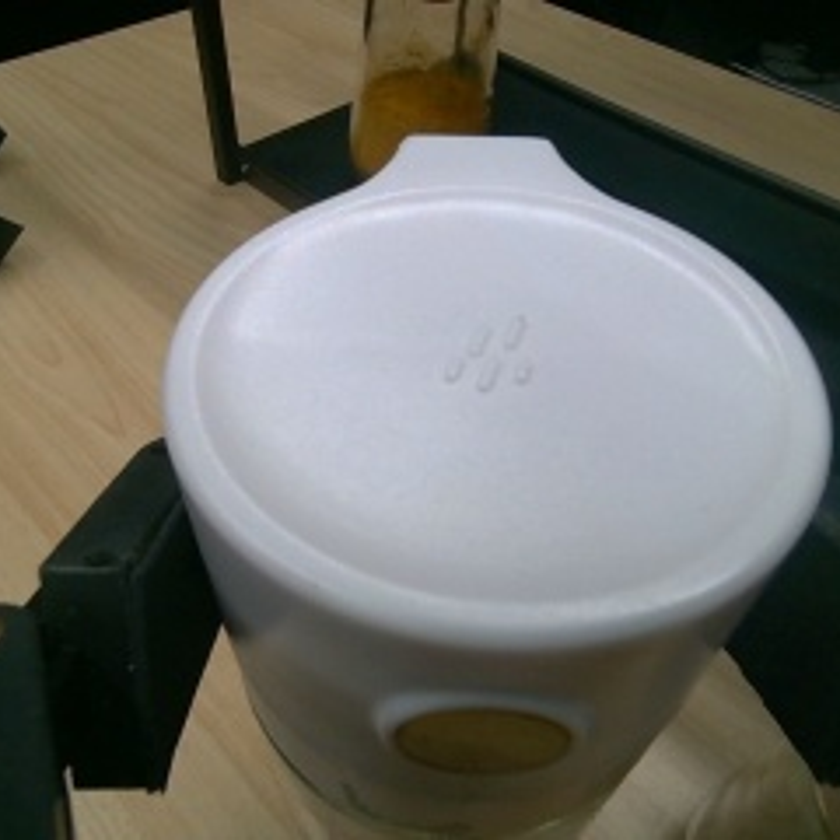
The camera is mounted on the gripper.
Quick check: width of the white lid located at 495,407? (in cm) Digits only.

5.8

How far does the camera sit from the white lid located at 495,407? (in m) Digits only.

0.069

